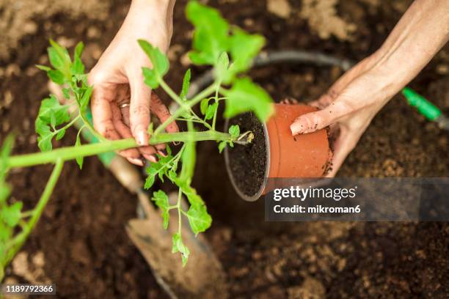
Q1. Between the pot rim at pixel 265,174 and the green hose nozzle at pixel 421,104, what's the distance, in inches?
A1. approx. 10.7 in

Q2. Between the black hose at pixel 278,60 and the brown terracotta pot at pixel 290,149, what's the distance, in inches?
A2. approx. 10.0 in

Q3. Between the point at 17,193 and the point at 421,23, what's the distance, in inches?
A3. approx. 23.4 in

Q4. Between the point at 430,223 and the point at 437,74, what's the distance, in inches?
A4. approx. 9.3 in

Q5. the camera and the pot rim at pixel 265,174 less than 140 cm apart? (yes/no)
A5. yes

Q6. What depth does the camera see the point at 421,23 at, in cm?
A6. approx. 63.1 cm

